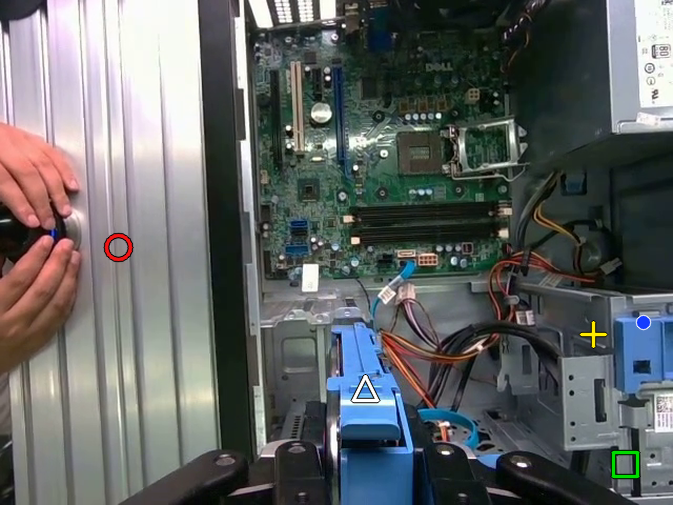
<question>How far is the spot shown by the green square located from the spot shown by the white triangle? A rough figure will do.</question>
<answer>24 cm</answer>
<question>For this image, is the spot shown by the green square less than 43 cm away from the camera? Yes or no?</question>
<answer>yes</answer>
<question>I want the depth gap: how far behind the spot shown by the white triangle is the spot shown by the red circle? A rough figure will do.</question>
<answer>29 cm</answer>
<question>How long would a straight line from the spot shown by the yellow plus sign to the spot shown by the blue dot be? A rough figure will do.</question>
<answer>3 cm</answer>
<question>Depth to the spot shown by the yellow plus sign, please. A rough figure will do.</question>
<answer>28 cm</answer>
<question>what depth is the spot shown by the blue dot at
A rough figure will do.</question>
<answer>25 cm</answer>
